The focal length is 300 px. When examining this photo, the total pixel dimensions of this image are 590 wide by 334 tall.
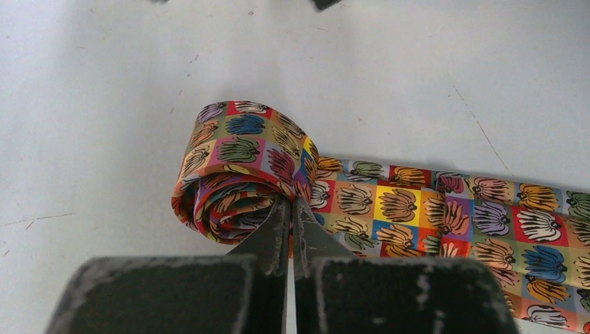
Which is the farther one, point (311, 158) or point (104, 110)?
point (104, 110)

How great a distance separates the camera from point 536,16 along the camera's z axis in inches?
8.05

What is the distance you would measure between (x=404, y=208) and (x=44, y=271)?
0.700ft

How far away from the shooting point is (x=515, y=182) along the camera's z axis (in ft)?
0.53

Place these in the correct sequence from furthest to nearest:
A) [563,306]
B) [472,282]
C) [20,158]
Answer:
[20,158]
[563,306]
[472,282]

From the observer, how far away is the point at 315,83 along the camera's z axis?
0.20 metres

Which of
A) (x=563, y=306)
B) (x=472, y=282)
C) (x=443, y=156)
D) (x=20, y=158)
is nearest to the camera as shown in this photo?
(x=472, y=282)

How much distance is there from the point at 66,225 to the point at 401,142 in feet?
0.71

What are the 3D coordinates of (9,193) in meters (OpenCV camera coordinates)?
(-0.195, 0.017, 0.201)

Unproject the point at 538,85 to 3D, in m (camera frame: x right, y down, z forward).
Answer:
(0.152, -0.052, 0.186)

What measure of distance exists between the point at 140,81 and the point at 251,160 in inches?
5.91

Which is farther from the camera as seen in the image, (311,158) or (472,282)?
(311,158)

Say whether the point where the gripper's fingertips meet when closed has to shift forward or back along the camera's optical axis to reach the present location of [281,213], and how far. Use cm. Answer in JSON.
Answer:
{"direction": "back", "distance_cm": 3.3}

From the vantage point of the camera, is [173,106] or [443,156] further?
[173,106]

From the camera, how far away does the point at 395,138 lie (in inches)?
7.24

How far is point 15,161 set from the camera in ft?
0.69

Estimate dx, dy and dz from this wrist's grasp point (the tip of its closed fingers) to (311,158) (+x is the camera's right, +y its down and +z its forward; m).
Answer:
(0.010, -0.022, 0.011)

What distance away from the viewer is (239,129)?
0.14 metres

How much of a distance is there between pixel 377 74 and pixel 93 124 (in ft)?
0.67

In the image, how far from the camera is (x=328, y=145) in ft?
0.61

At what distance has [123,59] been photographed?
0.765 ft

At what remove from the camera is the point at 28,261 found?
7.14 inches

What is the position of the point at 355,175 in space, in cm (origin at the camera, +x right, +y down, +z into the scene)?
(3.4, 0.4, 17.1)

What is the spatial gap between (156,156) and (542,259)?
0.737 feet

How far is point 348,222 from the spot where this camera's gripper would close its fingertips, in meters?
0.03

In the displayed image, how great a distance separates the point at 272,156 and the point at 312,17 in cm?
14.6

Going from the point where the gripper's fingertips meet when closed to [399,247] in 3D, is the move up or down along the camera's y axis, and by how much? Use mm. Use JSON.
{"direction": "down", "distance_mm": 23}
